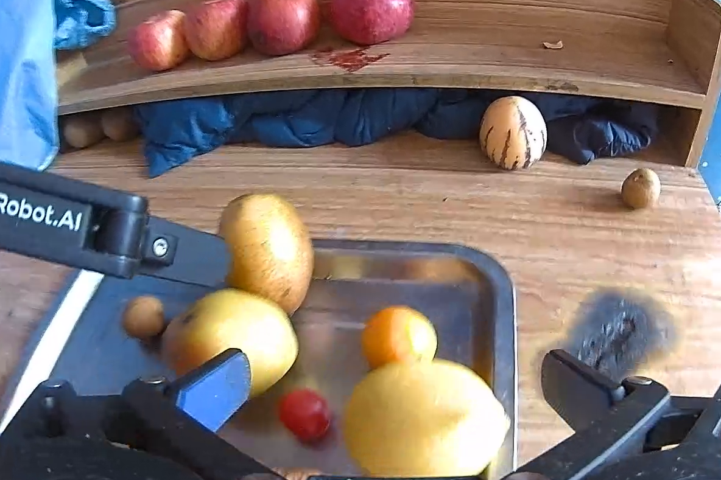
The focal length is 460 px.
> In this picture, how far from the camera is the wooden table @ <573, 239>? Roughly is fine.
About 27 cm
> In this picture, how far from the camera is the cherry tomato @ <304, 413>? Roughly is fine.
About 19 cm
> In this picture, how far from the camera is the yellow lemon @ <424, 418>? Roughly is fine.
About 15 cm
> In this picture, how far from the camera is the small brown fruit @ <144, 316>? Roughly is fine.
About 24 cm
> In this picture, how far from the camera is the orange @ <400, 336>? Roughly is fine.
About 20 cm
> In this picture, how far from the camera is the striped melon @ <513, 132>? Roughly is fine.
About 30 cm
